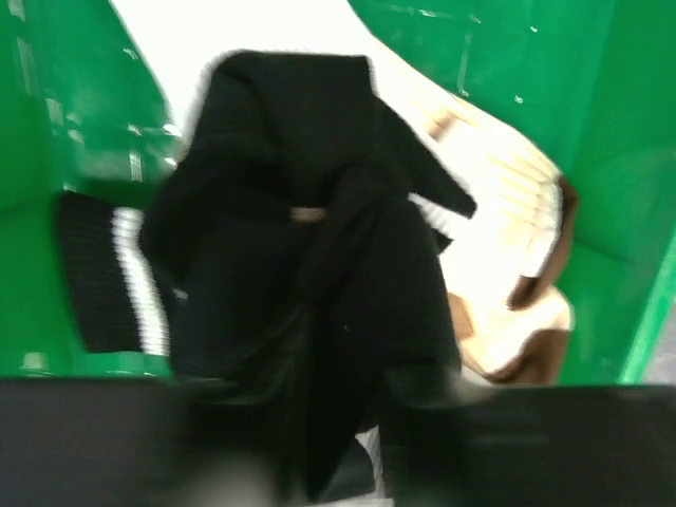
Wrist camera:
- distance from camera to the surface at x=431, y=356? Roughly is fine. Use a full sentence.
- The image puts the surface at x=431, y=356 at a depth of 9 cm.
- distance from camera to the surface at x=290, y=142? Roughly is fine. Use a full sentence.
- The image puts the surface at x=290, y=142 at a depth of 10 cm.
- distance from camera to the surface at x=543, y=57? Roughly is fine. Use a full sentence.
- The image puts the surface at x=543, y=57 at a depth of 17 cm.
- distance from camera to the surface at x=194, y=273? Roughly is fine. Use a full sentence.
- The image puts the surface at x=194, y=273 at a depth of 10 cm.
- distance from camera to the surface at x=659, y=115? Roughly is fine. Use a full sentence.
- The image puts the surface at x=659, y=115 at a depth of 15 cm.
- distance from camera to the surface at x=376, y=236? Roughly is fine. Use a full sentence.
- The image puts the surface at x=376, y=236 at a depth of 10 cm.
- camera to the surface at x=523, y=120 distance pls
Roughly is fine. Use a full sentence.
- The distance from the camera to the surface at x=523, y=120 is 18 cm.
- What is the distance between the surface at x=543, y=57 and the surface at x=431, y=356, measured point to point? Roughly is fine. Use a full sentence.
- The actual distance between the surface at x=543, y=57 and the surface at x=431, y=356 is close to 15 cm.
